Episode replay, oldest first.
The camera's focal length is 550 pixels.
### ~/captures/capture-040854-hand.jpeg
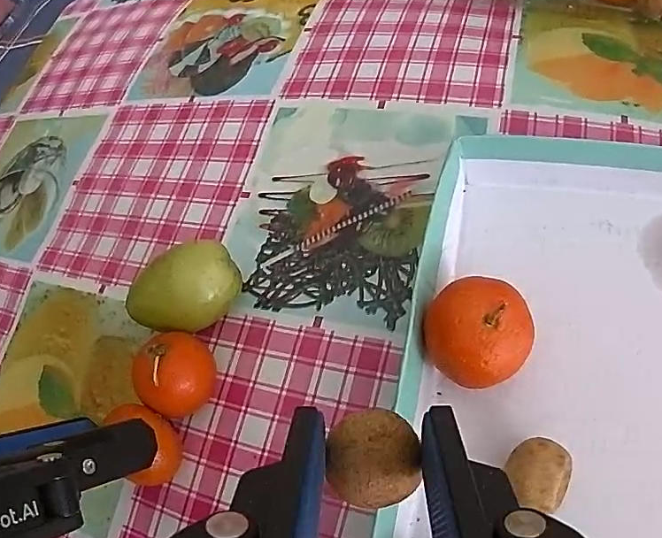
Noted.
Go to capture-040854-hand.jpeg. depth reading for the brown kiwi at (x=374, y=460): 11.7 cm
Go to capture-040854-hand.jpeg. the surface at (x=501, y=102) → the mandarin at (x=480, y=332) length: 13.6 cm
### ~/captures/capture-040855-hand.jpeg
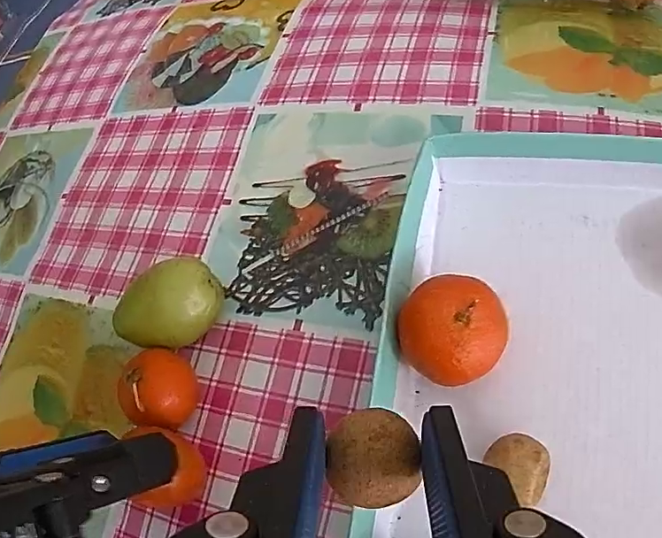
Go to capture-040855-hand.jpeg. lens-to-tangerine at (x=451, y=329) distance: 17.5 cm
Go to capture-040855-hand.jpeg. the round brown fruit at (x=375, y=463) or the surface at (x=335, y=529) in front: The round brown fruit at (x=375, y=463)
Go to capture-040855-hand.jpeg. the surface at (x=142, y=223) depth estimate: 28.8 cm
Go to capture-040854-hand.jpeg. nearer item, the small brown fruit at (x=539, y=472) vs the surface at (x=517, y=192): The small brown fruit at (x=539, y=472)
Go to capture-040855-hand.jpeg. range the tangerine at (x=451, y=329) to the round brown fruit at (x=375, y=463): 6.9 cm
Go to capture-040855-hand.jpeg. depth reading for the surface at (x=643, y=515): 15.4 cm
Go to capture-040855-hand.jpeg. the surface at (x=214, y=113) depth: 30.8 cm
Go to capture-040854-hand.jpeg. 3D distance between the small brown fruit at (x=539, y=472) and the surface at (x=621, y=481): 3.9 cm
